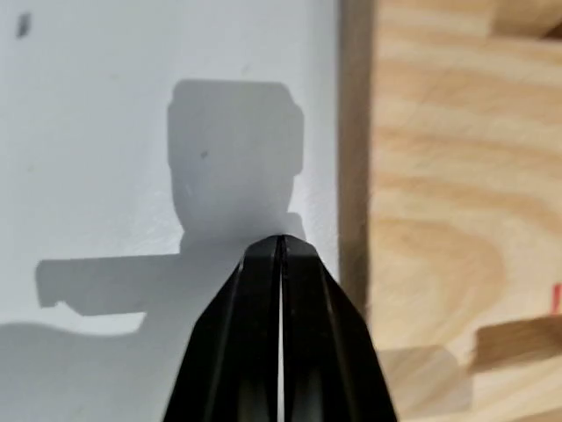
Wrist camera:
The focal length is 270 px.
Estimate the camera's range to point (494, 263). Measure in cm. 10.6 centimeters.
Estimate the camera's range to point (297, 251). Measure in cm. 8.4 centimeters.
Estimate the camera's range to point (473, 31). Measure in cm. 9.5 centimeters.
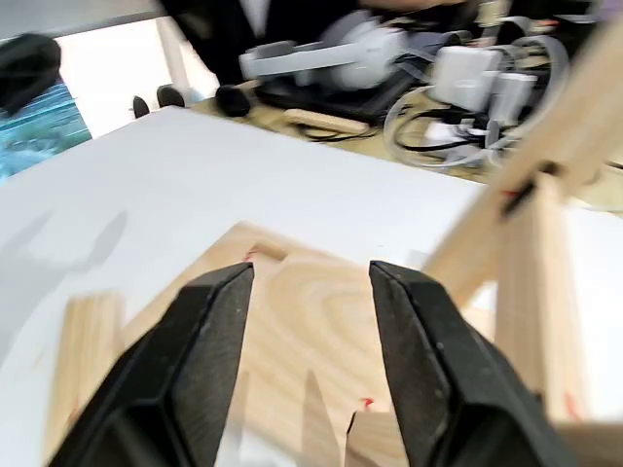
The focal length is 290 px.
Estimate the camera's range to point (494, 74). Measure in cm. 42.1 centimeters.
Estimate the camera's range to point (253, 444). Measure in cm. 18.3 centimeters.
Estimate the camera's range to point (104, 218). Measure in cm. 34.5 centimeters.
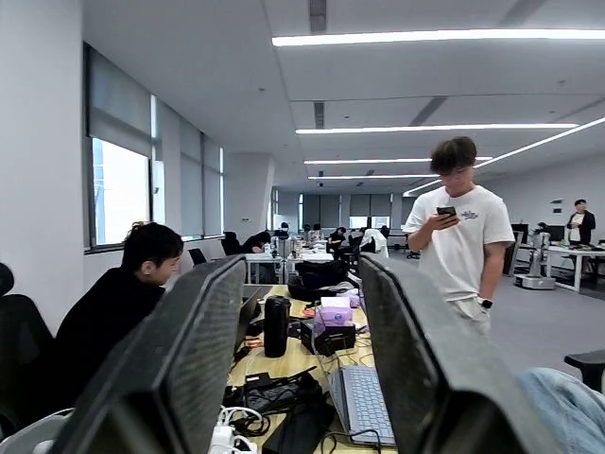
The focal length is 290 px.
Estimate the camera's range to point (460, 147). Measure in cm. 110.7 centimeters.
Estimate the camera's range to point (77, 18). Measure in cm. 141.2 centimeters.
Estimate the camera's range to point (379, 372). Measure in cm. 8.2 centimeters.
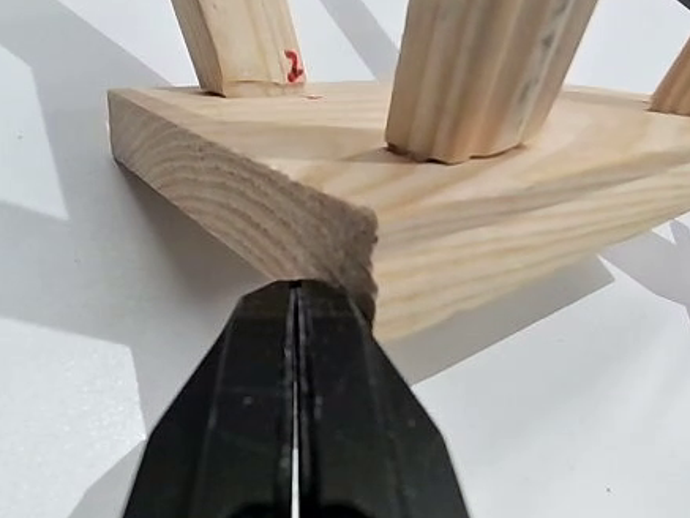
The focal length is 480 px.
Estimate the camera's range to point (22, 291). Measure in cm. 13.7 centimeters.
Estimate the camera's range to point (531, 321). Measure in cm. 22.5 centimeters.
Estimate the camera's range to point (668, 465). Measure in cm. 21.0 centimeters.
